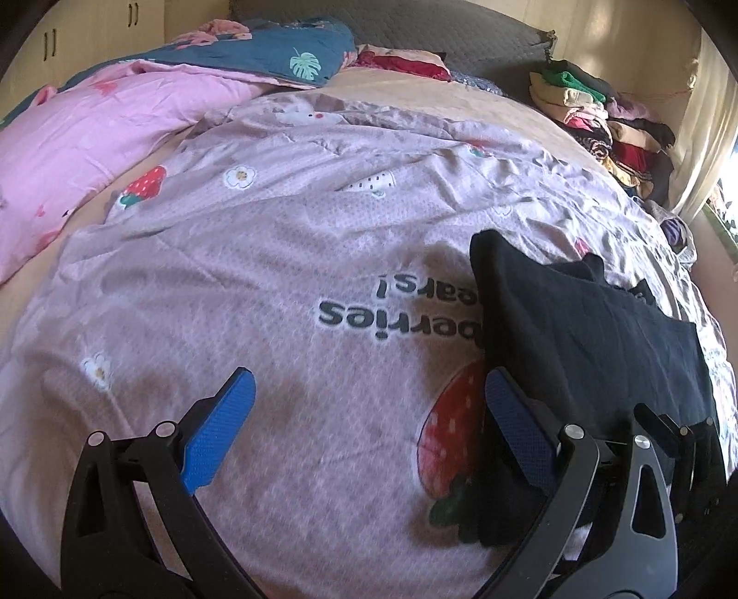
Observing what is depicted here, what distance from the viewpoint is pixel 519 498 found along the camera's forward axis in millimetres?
106

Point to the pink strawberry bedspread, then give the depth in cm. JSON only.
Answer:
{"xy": [277, 258], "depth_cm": 20.1}

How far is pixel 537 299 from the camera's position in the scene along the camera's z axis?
18.4cm

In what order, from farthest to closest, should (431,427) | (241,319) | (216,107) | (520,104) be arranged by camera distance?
(520,104) → (216,107) → (241,319) → (431,427)

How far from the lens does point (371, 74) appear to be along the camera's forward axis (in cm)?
92.7

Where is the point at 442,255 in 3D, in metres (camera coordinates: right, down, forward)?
(0.061, -0.032, 0.229)

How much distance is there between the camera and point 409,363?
17.2 centimetres

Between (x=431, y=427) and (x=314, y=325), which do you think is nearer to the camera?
(x=431, y=427)

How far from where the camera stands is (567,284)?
0.213m

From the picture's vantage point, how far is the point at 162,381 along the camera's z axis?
0.137 m

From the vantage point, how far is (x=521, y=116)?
88.8 cm

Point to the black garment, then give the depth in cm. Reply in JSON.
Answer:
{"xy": [586, 332], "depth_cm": 18.6}

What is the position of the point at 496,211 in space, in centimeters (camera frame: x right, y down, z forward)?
(14.4, -9.2, 28.8)

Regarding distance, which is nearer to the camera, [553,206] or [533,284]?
[533,284]

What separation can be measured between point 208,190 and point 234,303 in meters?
0.151

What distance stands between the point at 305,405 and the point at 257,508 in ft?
0.220

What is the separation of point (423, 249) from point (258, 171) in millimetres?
196

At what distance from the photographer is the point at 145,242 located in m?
0.194

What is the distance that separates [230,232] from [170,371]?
0.120 m
